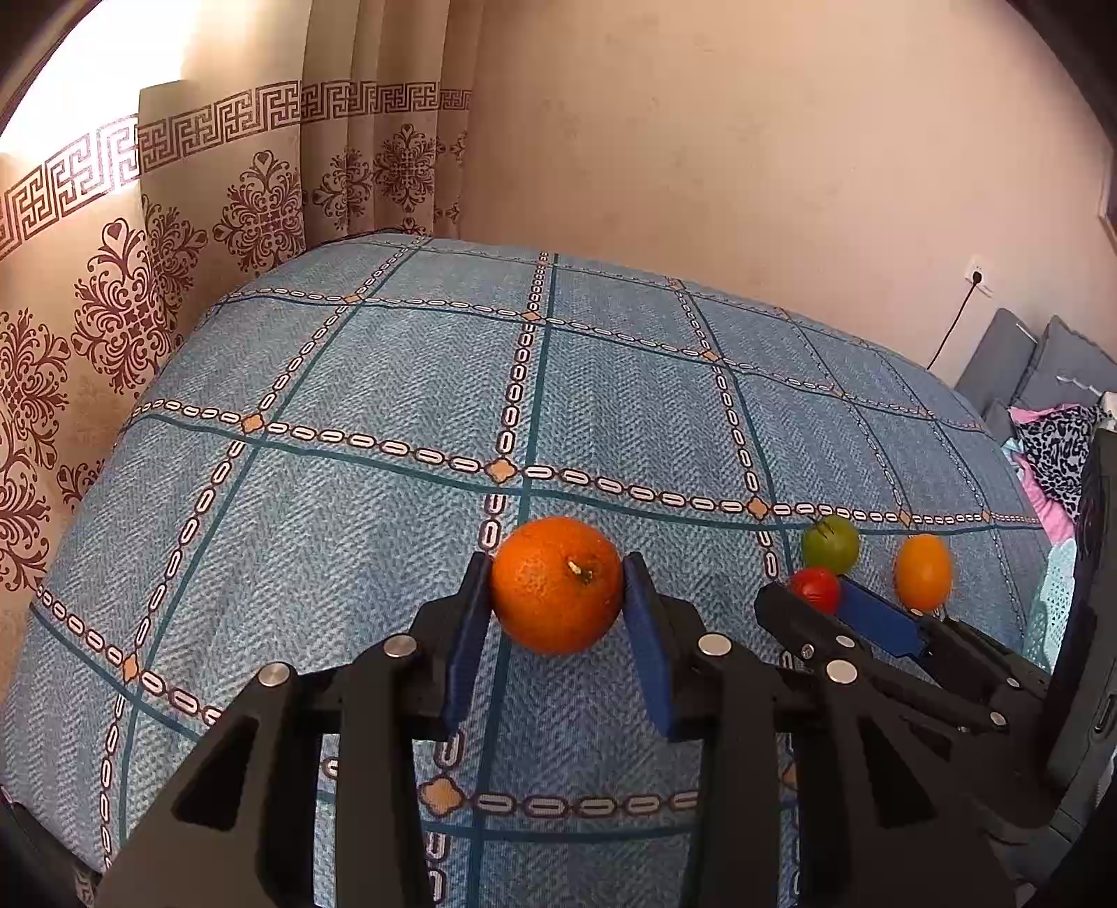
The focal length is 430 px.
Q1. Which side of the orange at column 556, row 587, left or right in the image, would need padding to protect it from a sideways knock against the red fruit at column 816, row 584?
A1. Right.

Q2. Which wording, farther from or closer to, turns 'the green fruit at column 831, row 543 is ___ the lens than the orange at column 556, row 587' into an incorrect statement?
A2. Closer to.

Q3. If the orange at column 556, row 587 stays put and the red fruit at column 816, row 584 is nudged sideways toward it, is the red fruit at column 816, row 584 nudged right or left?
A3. Left.

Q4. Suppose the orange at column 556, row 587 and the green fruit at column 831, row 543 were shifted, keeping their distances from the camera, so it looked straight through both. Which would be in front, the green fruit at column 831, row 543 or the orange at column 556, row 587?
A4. The orange.

